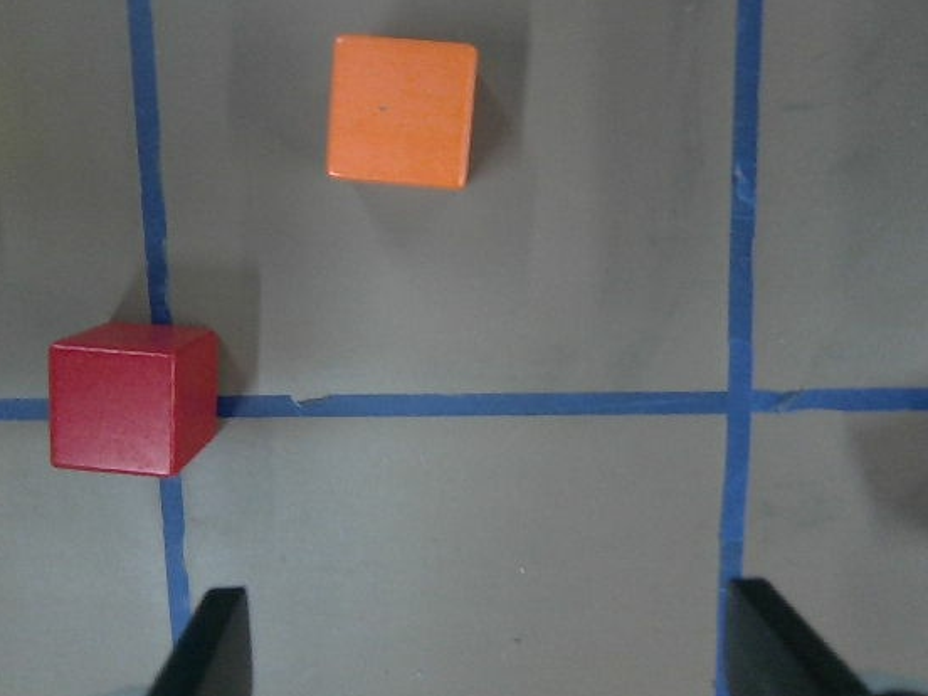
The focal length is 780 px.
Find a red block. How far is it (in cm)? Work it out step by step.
Location: (135, 389)
Edge pixels: (51, 399), (216, 399)
Apparent span = 216 − 51 = 165 px
Real span ≈ 6.3 cm
Depth = focal length × real span / apparent span = 780 × 6.3 / 165 = 29.8 cm
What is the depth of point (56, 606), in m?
0.36
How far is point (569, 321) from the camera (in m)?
0.33
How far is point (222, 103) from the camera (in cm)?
31.7
